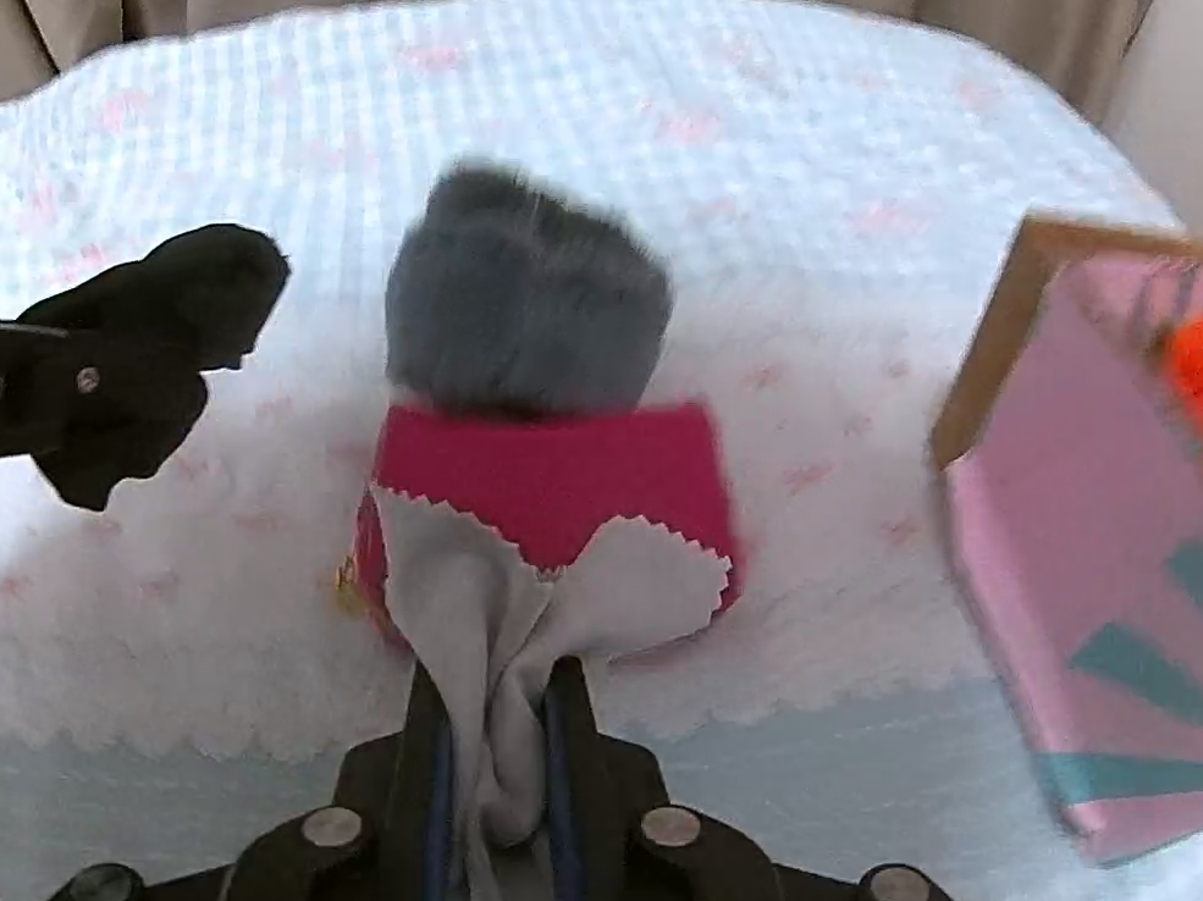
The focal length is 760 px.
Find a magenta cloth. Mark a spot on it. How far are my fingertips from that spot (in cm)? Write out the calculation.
Where the fingertips would meet: pixel (499, 690), depth ≈ 12.9 cm
Magenta cloth: pixel (547, 486), depth ≈ 19.0 cm
Forward = object depth - fingertip depth = 19.0 - 12.9 = 6.1 cm
Right of the fingertips ≈ 1.3 cm
Down from the fingertips ≈ -3.6 cm
Straight-line distance = √(forward² + right² + down²) = √(6.1² + 1.3² + (-3.6)²) = 7.2 cm
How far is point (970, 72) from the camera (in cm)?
45.3
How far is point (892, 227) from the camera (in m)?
0.336
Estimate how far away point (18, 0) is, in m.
0.483
